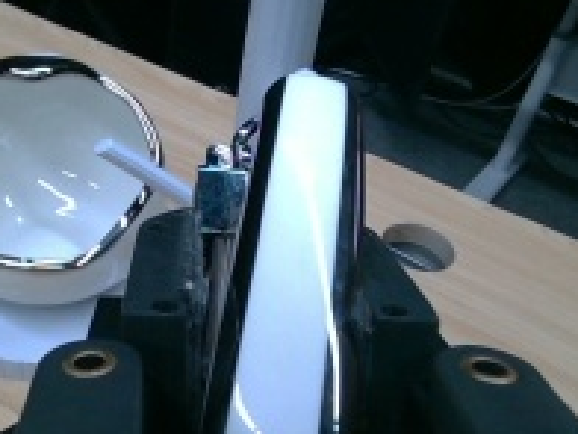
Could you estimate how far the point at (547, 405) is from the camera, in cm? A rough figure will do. Around 7 cm.
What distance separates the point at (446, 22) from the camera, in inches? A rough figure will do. Close to 65 in.
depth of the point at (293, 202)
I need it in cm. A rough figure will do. 9 cm.
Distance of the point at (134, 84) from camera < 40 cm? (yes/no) no
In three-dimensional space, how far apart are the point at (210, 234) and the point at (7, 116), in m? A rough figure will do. About 0.28 m.
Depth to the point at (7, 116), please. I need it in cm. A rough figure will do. Around 34 cm.
